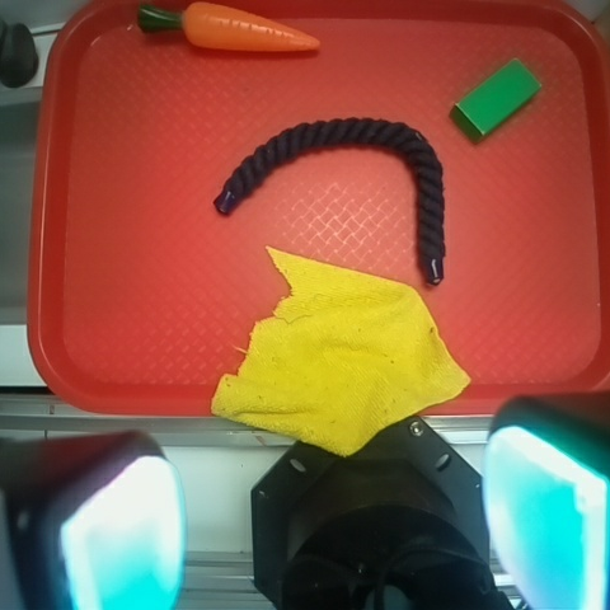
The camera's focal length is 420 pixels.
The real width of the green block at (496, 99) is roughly 2.9 cm.
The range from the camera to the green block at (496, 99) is 27.4 cm.
